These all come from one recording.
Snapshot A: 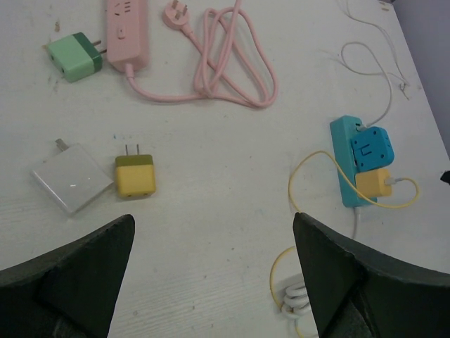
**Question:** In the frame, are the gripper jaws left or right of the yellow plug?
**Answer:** left

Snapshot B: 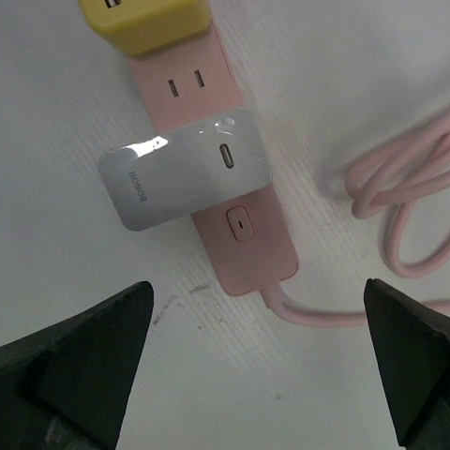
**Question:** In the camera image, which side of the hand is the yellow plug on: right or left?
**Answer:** left

